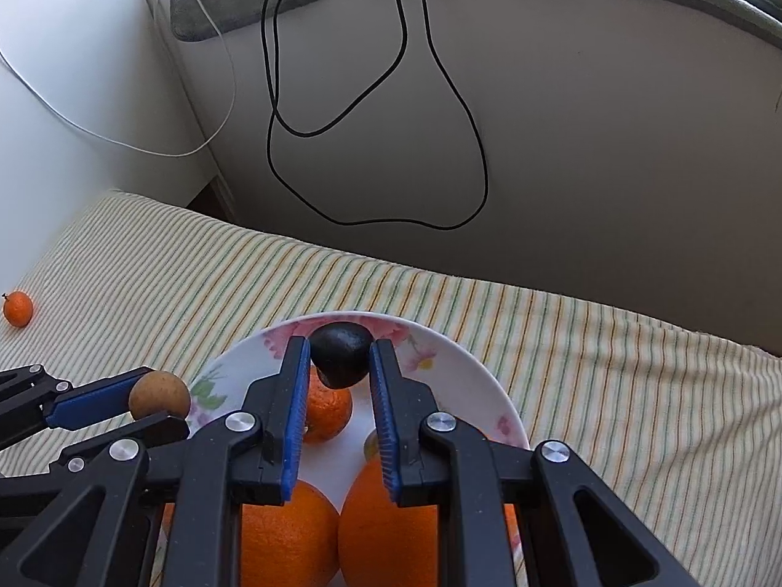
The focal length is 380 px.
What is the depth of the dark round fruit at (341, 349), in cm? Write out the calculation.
Actual size: about 2.3 cm
Edges: (339, 321), (346, 387)
Size in pixels = sqrt((346 - 339)^2 + (387 - 321)^2) = 66 px
Depth = focal length * actual size / size in pixels = 380 * 2.3 / 66 = 13.2 cm
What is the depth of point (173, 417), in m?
0.125
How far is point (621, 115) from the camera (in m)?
0.252
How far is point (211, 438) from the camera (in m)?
0.070
